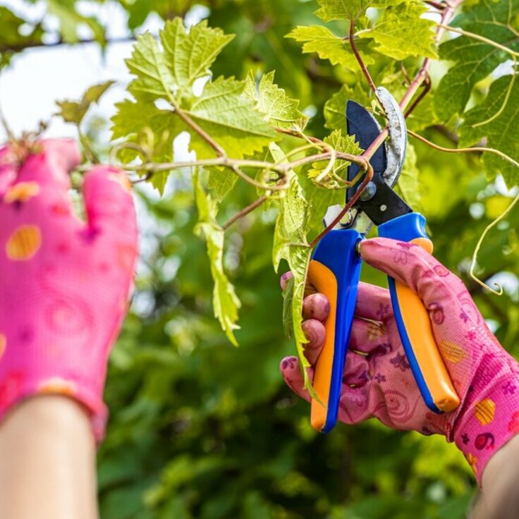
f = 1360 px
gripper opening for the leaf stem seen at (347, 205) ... 0.004 meters
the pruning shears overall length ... 0.205 meters
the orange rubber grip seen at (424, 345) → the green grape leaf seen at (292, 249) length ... 0.094 meters
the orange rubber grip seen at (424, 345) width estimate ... 0.018 meters
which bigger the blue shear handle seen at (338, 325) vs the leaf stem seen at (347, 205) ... the blue shear handle
